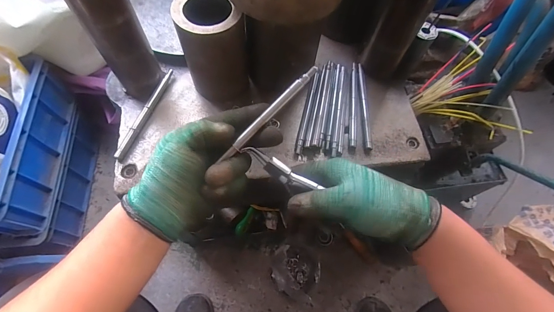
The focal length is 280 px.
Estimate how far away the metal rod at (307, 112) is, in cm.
44.5
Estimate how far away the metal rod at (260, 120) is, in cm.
29.7
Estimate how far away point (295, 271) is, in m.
0.678
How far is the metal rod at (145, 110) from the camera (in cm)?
42.9
